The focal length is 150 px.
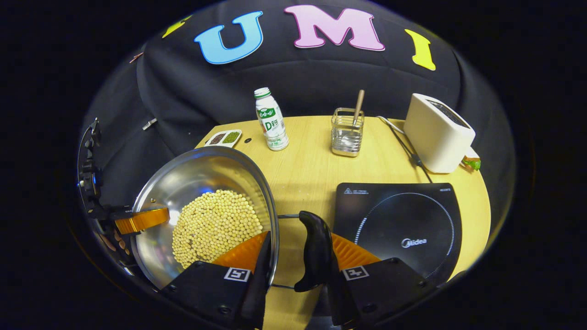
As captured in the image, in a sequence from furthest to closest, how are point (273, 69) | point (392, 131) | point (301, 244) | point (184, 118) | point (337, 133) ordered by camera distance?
point (184, 118), point (273, 69), point (392, 131), point (337, 133), point (301, 244)

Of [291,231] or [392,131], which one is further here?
[392,131]

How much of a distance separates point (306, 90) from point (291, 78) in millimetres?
90

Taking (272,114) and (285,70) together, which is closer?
(272,114)

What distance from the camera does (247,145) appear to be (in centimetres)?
50.0

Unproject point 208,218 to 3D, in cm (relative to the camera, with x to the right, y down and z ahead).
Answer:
(-14.1, 9.3, 20.3)

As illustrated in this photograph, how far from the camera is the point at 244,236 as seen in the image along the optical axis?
0.18m

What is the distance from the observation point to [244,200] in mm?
219

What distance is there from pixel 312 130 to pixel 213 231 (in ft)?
1.45

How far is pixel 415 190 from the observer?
0.20 m

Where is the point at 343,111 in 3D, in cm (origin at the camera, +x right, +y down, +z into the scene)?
(14.1, -19.0, 38.0)

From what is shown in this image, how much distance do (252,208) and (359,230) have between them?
16.7 centimetres

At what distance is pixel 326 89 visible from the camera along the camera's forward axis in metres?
0.56

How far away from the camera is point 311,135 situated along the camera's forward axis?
1.543 feet

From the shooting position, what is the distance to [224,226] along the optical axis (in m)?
0.19

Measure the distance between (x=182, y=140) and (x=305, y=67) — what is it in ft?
2.85

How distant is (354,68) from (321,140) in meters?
0.42

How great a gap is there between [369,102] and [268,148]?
20.89 inches

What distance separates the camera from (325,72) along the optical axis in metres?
0.49

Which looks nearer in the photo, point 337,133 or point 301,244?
point 301,244

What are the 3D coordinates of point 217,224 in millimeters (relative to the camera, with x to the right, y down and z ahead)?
(-119, 98, 194)

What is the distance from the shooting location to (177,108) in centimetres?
58.7

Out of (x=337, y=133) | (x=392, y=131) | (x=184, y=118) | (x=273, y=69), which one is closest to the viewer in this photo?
(x=337, y=133)
